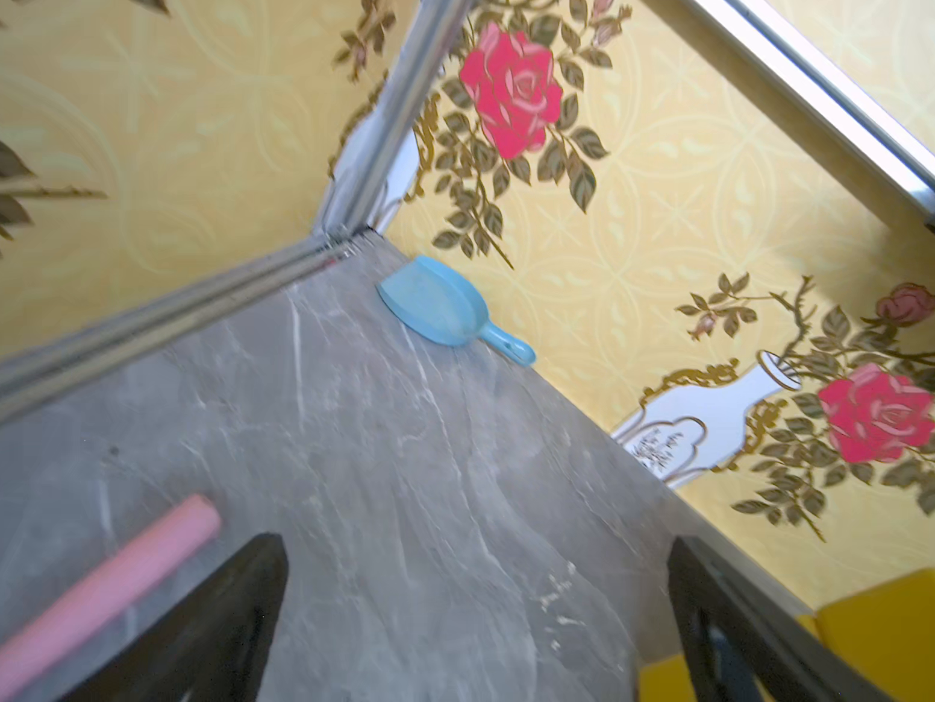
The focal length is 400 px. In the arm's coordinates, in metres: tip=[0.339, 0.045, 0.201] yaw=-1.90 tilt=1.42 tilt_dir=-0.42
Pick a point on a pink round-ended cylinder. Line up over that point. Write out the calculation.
Pink round-ended cylinder: at (123, 579)
Where the gripper would land: below the picture
Offset right in the picture ≈ -0.084 m
Offset up in the picture ≈ 0.041 m
Picture right, in the arm's axes = (cos(yaw), sin(yaw)) = (cos(-1.90), sin(-1.90)) = (-0.323, -0.946)
Picture up, in the arm's axes = (-sin(yaw), cos(yaw)) = (0.946, -0.323)
Move = offset right * picture right + offset up * picture up = -0.084 * (-0.323, -0.946) + 0.041 * (0.946, -0.323) = (0.066, 0.066) m
New position = tip + move = (0.339, 0.045) + (0.066, 0.066) = (0.405, 0.111) m
Distance to move = sqrt(0.066^2 + 0.066^2) = 0.093 m
Lined up already (within 0.02 m)? 0.093 >= 0.02, so no
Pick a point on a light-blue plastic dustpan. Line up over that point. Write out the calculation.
Light-blue plastic dustpan: at (432, 298)
Where the gripper would land: below the picture
Offset right in the picture ≈ 0.054 m
Offset up in the picture ≈ 0.376 m
Picture right, in the arm's axes = (cos(yaw), sin(yaw)) = (cos(-1.90), sin(-1.90)) = (-0.323, -0.946)
Picture up, in the arm's axes = (-sin(yaw), cos(yaw)) = (0.946, -0.323)
Move = offset right * picture right + offset up * picture up = 0.054 * (-0.323, -0.946) + 0.376 * (0.946, -0.323) = (0.338, -0.173) m
New position = tip + move = (0.339, 0.045) + (0.338, -0.173) = (0.677, -0.128) m
Distance to move = sqrt(0.338^2 + (-0.173)^2) = 0.380 m
Lined up already (within 0.02 m)? 0.380 >= 0.02, so no
